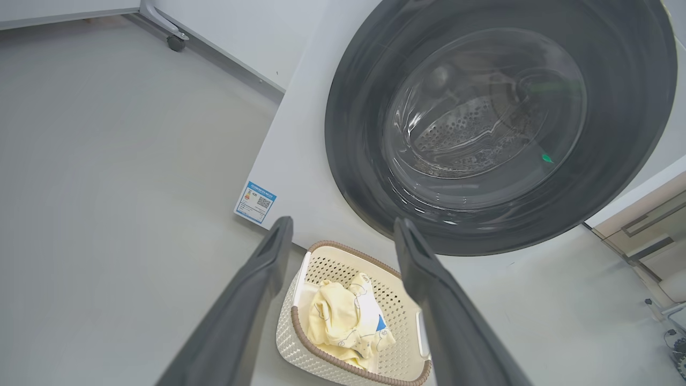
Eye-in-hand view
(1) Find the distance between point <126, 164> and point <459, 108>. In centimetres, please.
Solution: about 69.6 cm
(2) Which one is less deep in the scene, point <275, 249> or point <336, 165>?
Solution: point <275, 249>
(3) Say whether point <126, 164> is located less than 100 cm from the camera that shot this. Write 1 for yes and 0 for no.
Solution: 1
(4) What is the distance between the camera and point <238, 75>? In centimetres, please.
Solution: about 112.1 cm
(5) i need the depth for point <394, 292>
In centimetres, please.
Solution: about 59.5 cm
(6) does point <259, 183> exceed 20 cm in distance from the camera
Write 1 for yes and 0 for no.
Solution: 1
